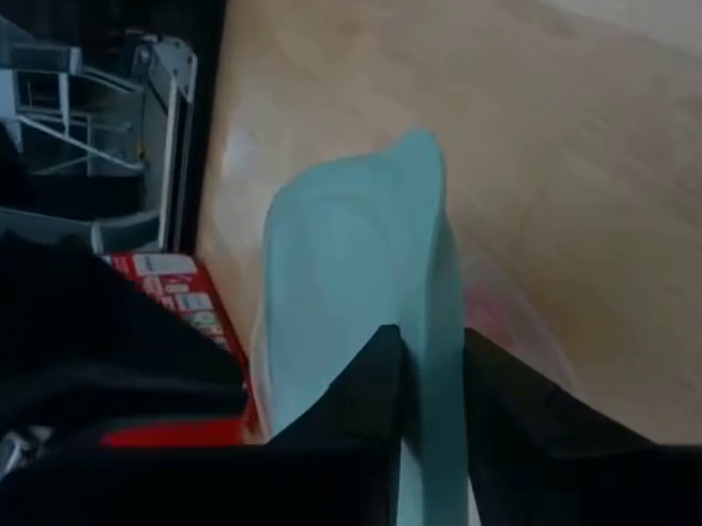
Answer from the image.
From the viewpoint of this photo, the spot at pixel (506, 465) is 0.07 meters away.
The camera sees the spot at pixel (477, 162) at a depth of 0.21 meters.
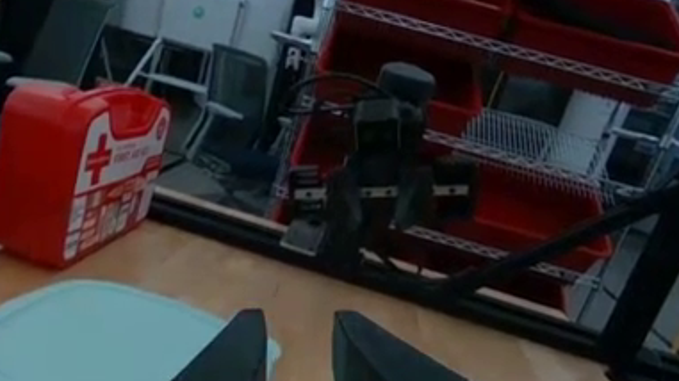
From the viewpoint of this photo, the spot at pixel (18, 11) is 3.45 meters away.
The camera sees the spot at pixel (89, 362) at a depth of 0.29 meters.
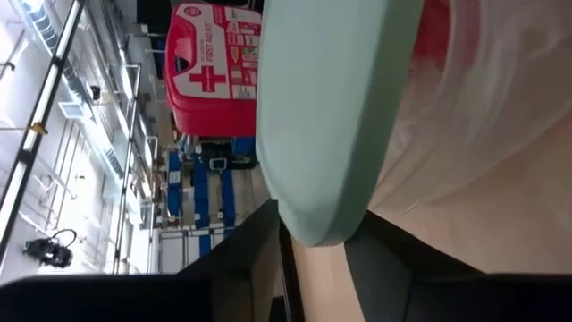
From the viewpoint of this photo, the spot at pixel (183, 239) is 4.72 meters away.
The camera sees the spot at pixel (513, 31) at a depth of 0.12 meters.
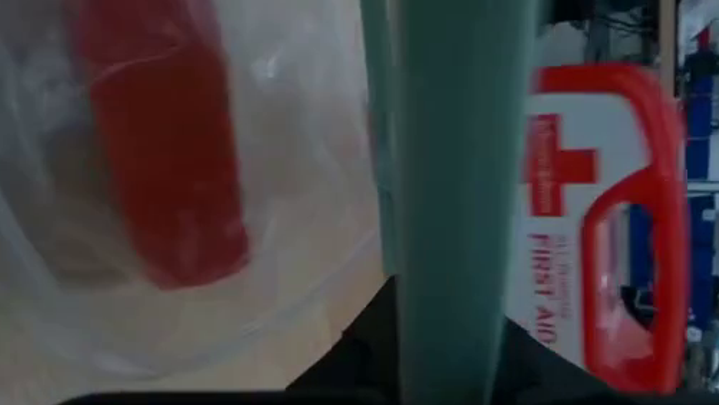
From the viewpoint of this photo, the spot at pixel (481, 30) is 0.05 meters away.
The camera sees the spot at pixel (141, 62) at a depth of 0.16 meters.
